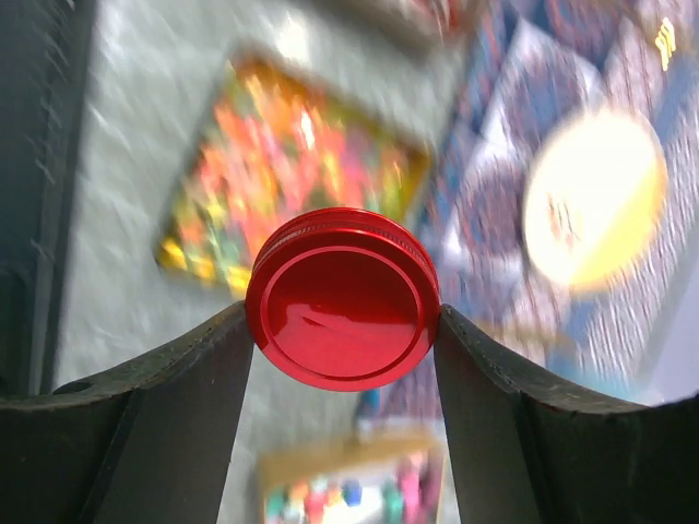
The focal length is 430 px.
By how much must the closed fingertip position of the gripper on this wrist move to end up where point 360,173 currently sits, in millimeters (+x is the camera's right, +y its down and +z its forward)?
(8, -95, 225)

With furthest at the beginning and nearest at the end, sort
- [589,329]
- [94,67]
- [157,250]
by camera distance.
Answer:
[589,329]
[157,250]
[94,67]

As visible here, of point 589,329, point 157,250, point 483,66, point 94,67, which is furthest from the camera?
point 589,329

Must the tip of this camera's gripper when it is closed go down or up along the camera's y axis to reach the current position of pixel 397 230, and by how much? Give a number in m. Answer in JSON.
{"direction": "up", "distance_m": 0.028}

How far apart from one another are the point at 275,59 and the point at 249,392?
0.961 feet

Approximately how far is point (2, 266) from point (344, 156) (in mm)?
269

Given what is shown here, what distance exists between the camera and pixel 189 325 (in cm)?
36.6

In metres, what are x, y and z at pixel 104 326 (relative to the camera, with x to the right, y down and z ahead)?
(-0.205, 0.054, 0.343)

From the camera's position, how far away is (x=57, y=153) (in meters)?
0.303

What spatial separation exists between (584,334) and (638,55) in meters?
0.327

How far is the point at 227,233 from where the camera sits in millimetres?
348

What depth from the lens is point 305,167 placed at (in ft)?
1.175

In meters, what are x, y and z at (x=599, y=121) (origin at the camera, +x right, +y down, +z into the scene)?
(0.260, -0.150, 0.457)

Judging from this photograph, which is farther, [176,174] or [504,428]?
[176,174]

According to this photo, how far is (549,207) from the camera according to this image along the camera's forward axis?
18.07 inches

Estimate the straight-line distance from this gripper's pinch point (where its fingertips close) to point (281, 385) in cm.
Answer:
29.0

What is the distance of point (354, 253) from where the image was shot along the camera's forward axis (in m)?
0.130

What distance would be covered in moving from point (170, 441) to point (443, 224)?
1.171ft

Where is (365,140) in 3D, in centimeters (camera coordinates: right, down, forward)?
(0.6, -10.4, 36.9)

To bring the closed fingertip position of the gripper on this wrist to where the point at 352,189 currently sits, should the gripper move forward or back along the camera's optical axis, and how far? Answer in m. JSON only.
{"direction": "forward", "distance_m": 0.227}

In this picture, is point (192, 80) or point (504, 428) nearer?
point (504, 428)

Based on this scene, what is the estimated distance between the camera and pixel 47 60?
0.944 ft

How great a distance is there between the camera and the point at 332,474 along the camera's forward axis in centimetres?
41.3

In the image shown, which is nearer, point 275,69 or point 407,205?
point 275,69

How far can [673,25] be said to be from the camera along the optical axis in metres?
0.464

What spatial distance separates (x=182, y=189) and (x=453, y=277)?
272mm

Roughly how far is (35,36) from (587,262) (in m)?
0.549
